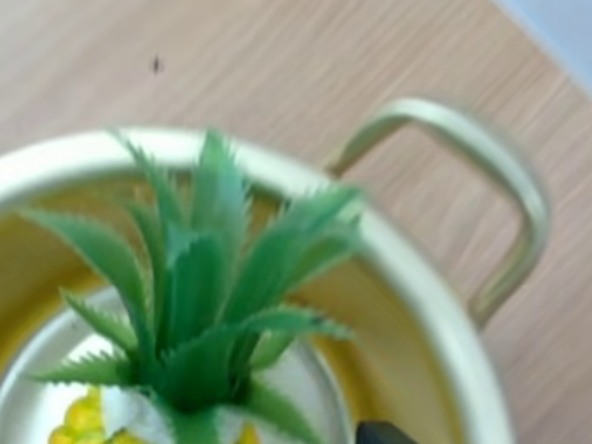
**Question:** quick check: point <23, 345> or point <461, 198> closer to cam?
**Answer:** When point <23, 345> and point <461, 198> are compared by distance to the camera, the closer is point <23, 345>.

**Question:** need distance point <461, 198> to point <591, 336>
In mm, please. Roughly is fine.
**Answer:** The straight-line distance between point <461, 198> and point <591, 336> is 64 mm.

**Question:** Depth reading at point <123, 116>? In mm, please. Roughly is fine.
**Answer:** Point <123, 116> lies at roughly 237 mm from the camera.

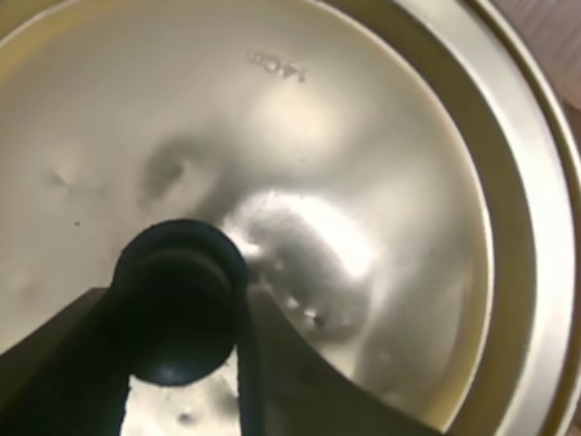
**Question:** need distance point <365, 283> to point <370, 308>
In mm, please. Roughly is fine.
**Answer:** The straight-line distance between point <365, 283> and point <370, 308> is 6 mm.

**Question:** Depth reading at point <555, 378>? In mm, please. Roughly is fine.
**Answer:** Point <555, 378> lies at roughly 143 mm from the camera.

